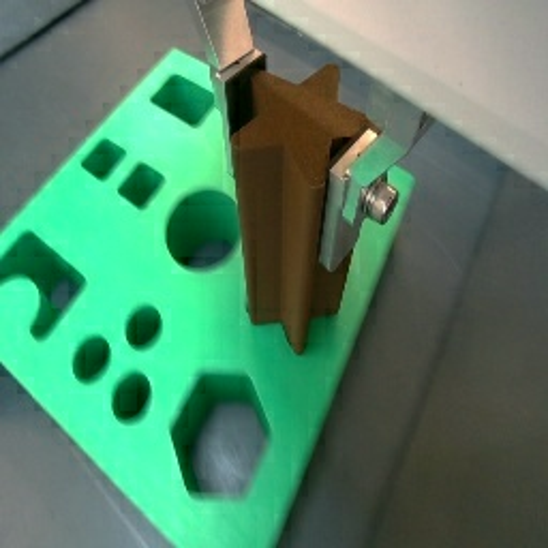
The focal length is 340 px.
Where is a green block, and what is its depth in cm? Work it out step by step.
Position in the image: (118, 317)
Endpoints: (22, 214), (337, 383)
Apparent span = √((337 - 22)² + (383 - 214)²) = 357 px
Real span ≈ 23.0 cm
Depth = focal length · real span / apparent span = 340 · 23.0 / 357 = 21.9 cm
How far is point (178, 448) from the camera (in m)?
0.187
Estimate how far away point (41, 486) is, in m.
0.217
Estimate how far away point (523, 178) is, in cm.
28.8
